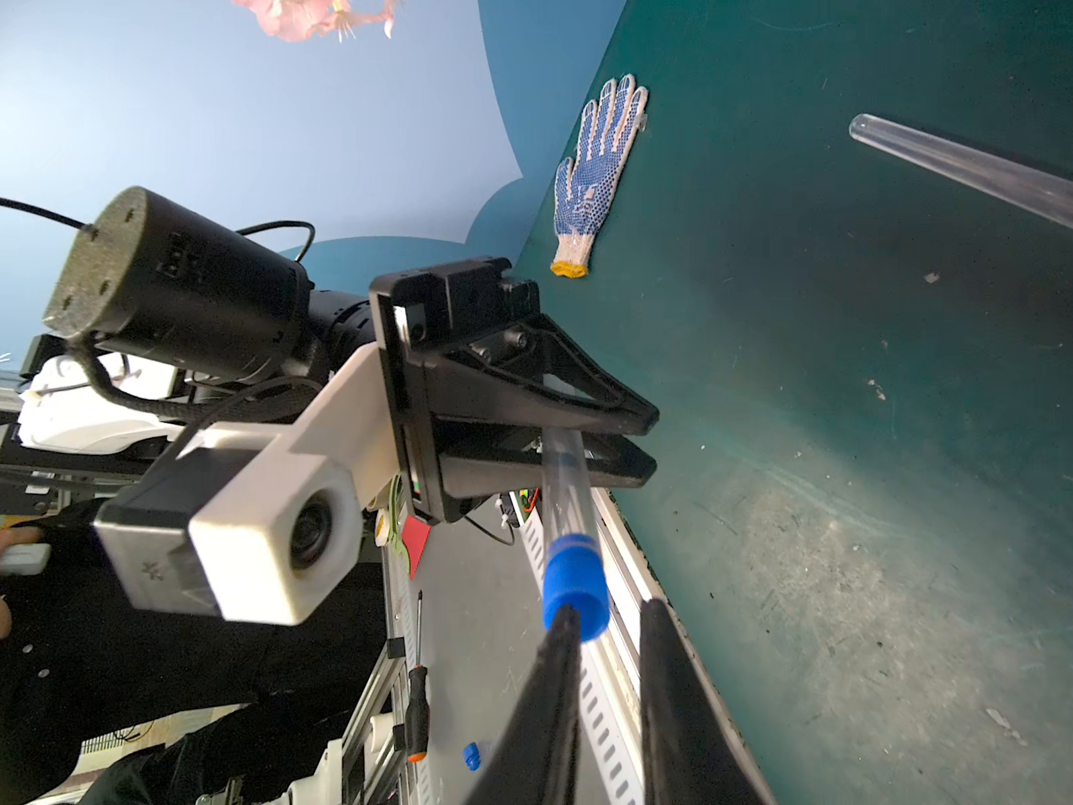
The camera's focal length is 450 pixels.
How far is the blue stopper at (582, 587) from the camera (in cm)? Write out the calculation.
Actual size ≈ 1.5 cm
Edges: (542, 587), (606, 587)
Size in pixels = 606 - 542 = 64 px
Distance from the camera = focal length × actual size / size in pixels = 450 × 1.5 / 64 = 10.5 cm
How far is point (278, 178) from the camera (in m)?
0.57
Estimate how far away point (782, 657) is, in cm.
26.1
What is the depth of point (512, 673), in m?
0.47
